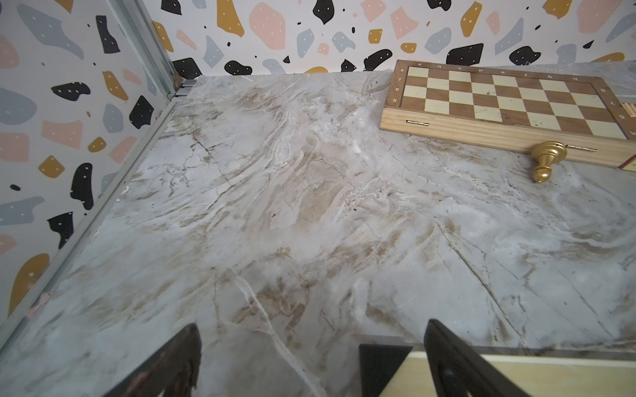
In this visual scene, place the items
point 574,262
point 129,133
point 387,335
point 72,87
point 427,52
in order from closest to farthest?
1. point 387,335
2. point 574,262
3. point 72,87
4. point 129,133
5. point 427,52

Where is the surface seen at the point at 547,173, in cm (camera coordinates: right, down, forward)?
(22.2, -3.0, 21.1)

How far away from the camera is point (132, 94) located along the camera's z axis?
1.136 feet

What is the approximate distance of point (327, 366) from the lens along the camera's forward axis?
14.2 cm

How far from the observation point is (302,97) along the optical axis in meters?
0.330

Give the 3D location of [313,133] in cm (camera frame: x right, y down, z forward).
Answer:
(-0.1, -8.6, 27.9)

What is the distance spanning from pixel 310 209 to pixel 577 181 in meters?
0.264

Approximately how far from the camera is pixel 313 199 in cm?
21.8

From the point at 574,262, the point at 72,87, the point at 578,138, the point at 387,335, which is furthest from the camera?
the point at 72,87

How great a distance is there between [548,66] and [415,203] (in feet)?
1.213

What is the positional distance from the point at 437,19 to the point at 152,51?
45.4 cm

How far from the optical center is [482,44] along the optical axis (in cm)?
36.5

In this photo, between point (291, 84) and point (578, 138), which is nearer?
point (578, 138)

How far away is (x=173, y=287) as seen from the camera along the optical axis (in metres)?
0.176

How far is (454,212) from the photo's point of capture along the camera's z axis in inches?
8.00

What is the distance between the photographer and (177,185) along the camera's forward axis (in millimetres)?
239

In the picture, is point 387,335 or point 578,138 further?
point 578,138

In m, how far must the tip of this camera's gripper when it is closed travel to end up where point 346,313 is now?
0.071

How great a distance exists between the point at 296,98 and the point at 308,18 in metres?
0.124

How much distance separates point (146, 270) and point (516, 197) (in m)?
0.337

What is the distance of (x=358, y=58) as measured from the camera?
383 millimetres

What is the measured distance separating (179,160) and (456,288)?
0.990 feet

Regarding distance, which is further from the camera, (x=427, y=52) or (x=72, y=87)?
(x=427, y=52)

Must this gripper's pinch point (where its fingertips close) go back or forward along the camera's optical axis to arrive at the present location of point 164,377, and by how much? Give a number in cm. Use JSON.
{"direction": "back", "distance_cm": 2.6}

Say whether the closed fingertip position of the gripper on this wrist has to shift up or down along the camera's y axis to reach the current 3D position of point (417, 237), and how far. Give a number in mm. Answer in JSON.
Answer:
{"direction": "up", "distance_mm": 26}

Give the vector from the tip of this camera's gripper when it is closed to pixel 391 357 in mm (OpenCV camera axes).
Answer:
(49, 39, 46)

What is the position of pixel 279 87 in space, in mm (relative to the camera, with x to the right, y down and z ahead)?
(-55, -175, 348)
